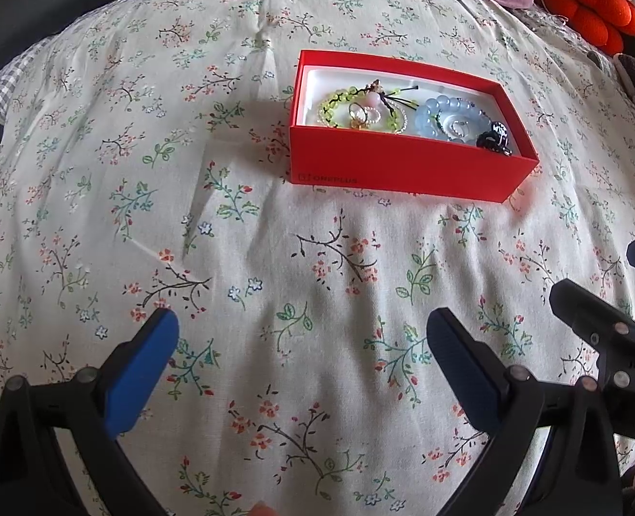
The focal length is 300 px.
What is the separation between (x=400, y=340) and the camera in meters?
0.170

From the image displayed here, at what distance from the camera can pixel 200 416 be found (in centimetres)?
14.3

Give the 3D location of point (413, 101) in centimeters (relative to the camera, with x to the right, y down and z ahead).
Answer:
(7.7, -12.0, 19.9)

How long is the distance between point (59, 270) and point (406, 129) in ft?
0.930

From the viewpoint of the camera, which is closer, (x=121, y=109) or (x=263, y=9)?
(x=121, y=109)

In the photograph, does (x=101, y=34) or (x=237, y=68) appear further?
(x=101, y=34)

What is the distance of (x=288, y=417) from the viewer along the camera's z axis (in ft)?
0.484

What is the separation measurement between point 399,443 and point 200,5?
1.670ft

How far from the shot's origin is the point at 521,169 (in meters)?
0.171

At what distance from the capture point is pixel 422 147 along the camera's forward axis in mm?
164

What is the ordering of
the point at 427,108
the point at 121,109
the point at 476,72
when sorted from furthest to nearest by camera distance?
1. the point at 476,72
2. the point at 121,109
3. the point at 427,108

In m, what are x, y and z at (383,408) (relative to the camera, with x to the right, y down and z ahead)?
(0.038, 0.086, 0.151)

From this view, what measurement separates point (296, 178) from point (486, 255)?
14.9 cm

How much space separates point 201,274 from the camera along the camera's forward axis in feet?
0.579

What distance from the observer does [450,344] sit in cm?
9.3

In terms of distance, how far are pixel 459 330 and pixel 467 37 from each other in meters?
0.416

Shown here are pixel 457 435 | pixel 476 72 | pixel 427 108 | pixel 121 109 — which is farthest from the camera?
pixel 476 72

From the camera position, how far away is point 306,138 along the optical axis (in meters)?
0.164

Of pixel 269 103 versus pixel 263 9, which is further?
pixel 263 9

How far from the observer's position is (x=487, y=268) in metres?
0.187

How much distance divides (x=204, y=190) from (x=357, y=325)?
13.7 centimetres

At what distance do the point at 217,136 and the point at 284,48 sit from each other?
143mm

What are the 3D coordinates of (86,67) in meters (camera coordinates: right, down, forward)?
(-0.353, -0.283, 0.277)
